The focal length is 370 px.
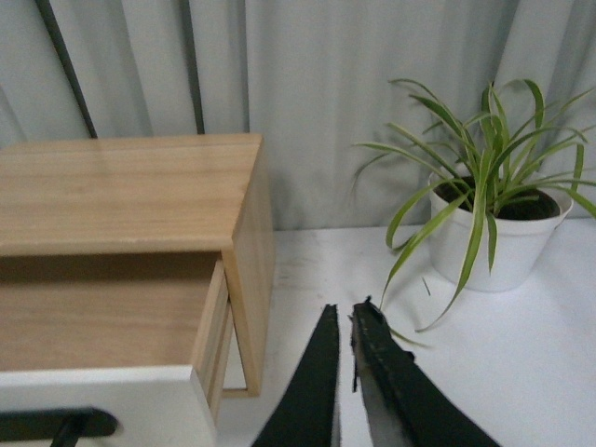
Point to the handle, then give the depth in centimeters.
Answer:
(56,424), 21.2 centimeters

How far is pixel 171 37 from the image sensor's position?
47.5 centimetres

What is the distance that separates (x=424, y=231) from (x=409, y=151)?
183mm

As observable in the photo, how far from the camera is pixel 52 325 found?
0.334 m

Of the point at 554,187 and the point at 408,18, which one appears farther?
the point at 408,18

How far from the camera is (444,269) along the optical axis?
547mm

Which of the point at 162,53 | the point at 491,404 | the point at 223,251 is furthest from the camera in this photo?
the point at 162,53

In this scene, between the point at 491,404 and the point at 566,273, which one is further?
the point at 566,273

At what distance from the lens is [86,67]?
0.494 m

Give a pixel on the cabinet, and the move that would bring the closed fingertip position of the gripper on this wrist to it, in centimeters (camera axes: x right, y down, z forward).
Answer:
(131, 191), offset (-17.8, -6.0, 27.6)

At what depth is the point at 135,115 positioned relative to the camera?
1.781ft

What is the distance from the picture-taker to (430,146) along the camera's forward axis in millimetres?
583

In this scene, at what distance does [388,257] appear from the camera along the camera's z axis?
615mm

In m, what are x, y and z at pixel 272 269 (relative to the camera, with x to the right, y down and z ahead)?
(-0.039, 0.063, 0.561)

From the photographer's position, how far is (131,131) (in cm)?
55.6

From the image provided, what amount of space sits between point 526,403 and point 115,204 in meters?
0.470

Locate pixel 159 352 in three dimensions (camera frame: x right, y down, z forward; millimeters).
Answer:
(-114, 102, 303)

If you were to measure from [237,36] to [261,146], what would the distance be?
0.147 metres

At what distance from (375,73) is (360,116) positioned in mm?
65
